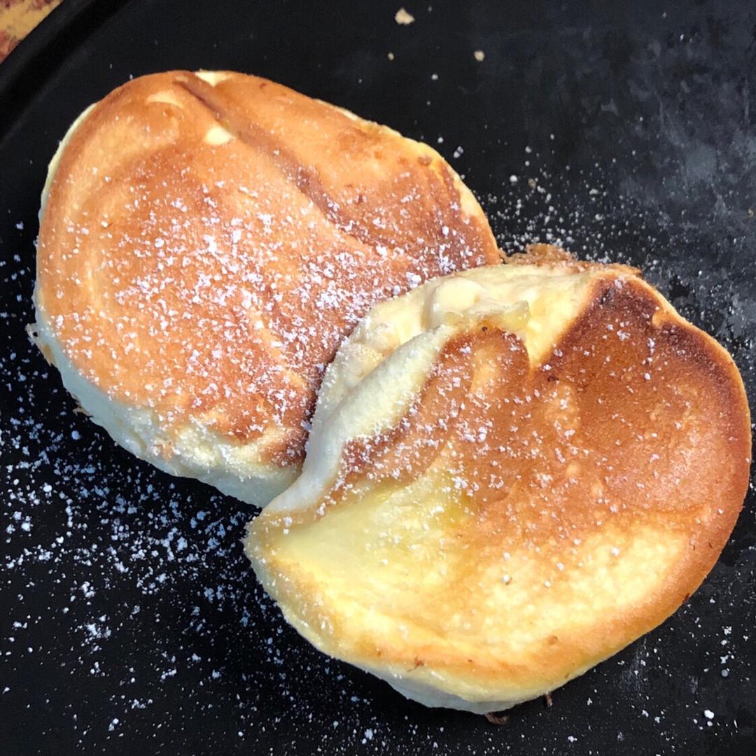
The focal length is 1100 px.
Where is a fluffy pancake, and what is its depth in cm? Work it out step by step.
Pixel: (507, 483)
Opposite edges: (295, 626), (715, 343)
Apparent size = sqrt((715 - 295)^2 + (626 - 343)^2) = 506 px
True size ≈ 10.5 cm
Distance from the camera = focal length * true size / apparent size = 1100 * 10.5 / 506 = 22.8 cm
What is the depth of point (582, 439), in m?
0.232
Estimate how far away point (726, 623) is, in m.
0.284
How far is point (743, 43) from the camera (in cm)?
29.7
